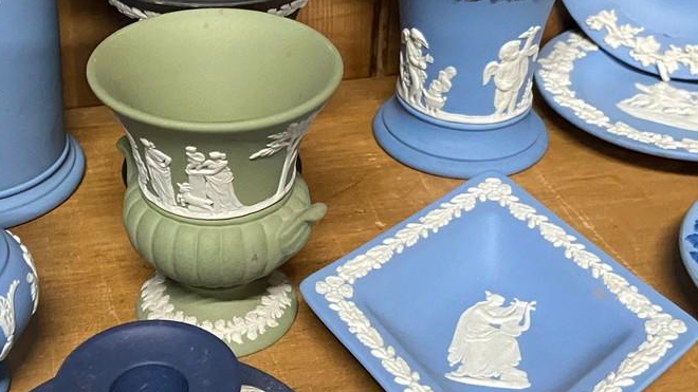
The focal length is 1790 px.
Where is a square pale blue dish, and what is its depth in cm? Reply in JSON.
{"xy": [499, 330], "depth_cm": 59.0}
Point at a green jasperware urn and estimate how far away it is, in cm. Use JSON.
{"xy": [215, 162], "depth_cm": 55.3}
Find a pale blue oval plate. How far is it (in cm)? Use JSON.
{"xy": [684, 107], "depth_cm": 70.3}
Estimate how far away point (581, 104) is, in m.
0.697
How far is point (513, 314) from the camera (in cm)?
59.6
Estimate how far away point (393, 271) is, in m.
0.602
